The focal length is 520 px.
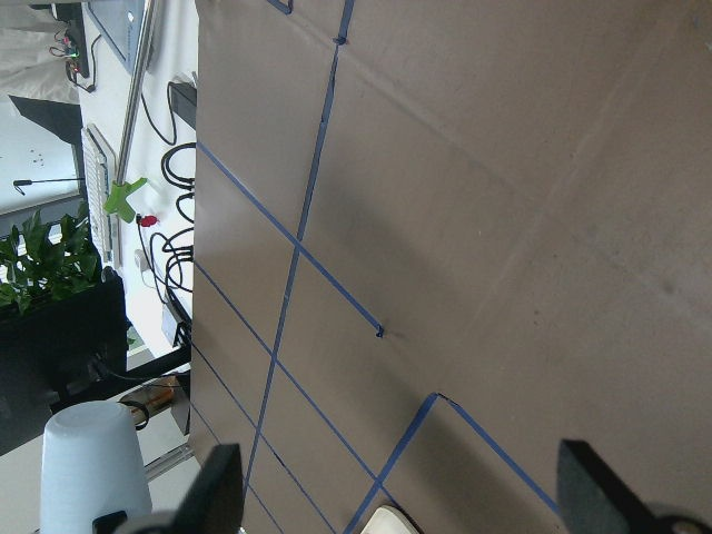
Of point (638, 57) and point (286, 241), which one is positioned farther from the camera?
point (286, 241)

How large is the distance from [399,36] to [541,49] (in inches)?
4.89

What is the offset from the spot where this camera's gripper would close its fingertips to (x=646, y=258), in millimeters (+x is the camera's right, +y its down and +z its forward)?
(176, -63, 176)

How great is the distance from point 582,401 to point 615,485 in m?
0.32

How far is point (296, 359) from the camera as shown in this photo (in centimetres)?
75.0

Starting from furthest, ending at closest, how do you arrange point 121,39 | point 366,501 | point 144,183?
1. point 144,183
2. point 121,39
3. point 366,501

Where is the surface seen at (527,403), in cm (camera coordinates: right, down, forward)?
(14.9, 12.0, 45.6)

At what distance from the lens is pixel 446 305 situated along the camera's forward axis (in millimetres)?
486

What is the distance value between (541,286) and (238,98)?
16.46 inches

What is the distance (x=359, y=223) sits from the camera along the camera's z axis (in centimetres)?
53.5

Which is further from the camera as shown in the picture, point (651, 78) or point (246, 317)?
point (246, 317)

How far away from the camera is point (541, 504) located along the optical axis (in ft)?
1.60

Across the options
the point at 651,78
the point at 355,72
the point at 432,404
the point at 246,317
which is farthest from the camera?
the point at 246,317

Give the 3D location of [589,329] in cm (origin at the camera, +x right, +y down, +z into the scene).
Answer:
(17.2, 4.7, 38.6)

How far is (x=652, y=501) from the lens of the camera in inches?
15.66

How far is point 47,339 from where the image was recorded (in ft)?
3.29

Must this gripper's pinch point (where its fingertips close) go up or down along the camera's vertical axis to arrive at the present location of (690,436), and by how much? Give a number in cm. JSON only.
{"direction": "down", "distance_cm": 6.0}

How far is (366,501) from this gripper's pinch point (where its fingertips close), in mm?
649

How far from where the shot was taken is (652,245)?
331mm

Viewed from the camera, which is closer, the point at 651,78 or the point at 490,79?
the point at 651,78

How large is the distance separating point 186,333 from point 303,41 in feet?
2.93

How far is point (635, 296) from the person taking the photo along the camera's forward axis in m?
0.35

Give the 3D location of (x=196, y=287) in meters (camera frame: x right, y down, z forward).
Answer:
(-0.293, 0.037, 0.937)

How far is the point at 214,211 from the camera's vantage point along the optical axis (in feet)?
2.54

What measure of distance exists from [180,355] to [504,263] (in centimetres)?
99.9

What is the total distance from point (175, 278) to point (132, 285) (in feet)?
1.57

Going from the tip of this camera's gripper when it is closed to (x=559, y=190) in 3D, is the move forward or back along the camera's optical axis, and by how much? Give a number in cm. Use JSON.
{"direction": "forward", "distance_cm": 20.4}
